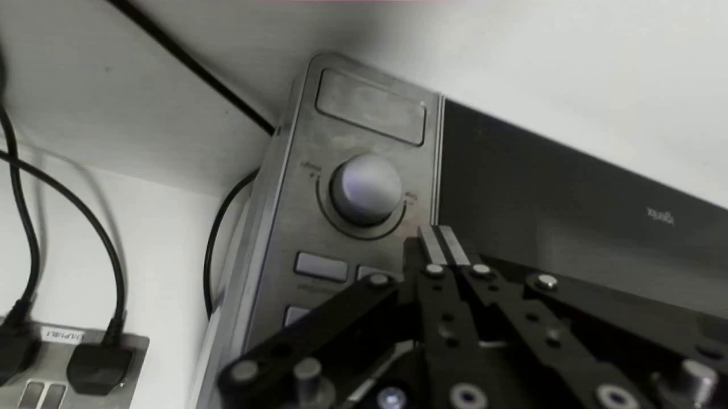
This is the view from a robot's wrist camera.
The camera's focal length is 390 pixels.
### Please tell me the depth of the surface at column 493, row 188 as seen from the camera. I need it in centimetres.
21.6 centimetres

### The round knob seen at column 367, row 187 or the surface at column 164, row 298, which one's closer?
The round knob seen at column 367, row 187

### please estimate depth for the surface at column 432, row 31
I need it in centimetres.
19.7 centimetres

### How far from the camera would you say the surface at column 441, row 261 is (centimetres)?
13.5 centimetres

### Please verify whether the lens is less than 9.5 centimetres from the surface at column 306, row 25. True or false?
False

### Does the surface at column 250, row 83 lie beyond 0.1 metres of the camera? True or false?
True

